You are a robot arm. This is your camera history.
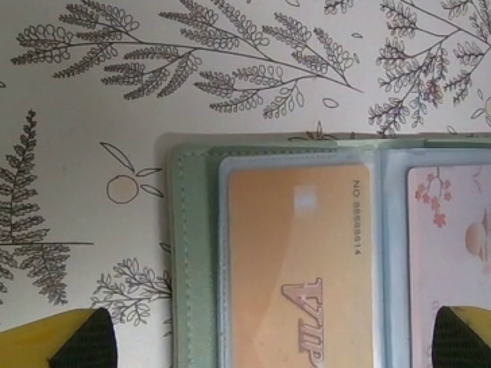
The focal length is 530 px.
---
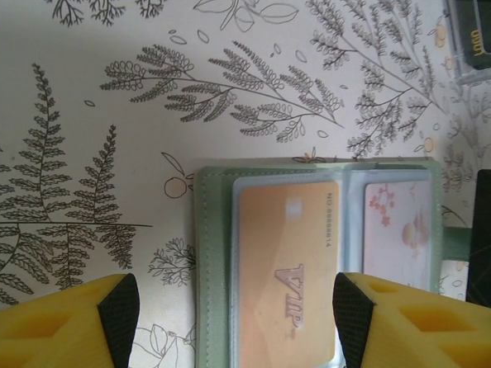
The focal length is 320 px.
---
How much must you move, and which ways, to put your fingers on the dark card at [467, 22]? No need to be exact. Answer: 14 centimeters to the right, 7 centimeters up and 15 centimeters forward in the gripper frame.
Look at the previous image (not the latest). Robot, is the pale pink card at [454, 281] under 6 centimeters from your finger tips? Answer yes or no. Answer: No
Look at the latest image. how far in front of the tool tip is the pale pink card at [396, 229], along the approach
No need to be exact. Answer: Estimated 7 centimeters.
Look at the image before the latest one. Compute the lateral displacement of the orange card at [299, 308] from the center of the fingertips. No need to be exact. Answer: Just about 1 centimeter to the right.
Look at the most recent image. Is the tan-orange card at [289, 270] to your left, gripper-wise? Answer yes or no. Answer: No
